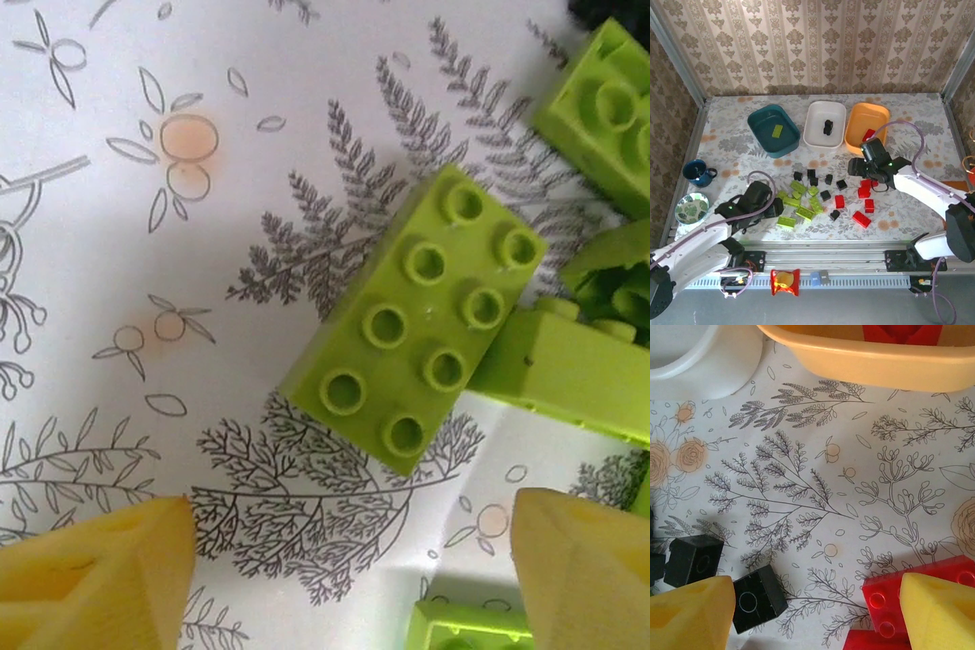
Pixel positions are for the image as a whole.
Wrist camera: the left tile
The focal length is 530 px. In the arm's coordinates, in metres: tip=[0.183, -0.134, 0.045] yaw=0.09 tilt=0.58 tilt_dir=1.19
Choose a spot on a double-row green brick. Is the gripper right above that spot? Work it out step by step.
Double-row green brick: at (412, 325)
Spot straight below the gripper: (311, 478)
Gap right in the picture ~ 0.017 m
Gap up in the picture ~ 0.036 m
Picture right, in the arm's axes = (cos(yaw), sin(yaw)) = (cos(0.09), sin(0.09)) = (0.996, 0.090)
Picture up, in the arm's axes = (-sin(yaw), cos(yaw)) = (-0.090, 0.996)
Move = gap right * picture right + gap up * picture up = 0.017 * (0.996, 0.090) + 0.036 * (-0.090, 0.996) = (0.014, 0.037) m
New position = tip + move = (0.183, -0.134) + (0.014, 0.037) = (0.197, -0.097) m
Length of the move = sqrt(0.014**2 + 0.037**2) = 0.040 m
Lined up (within 0.02 m)? 0.040 >= 0.02, so no
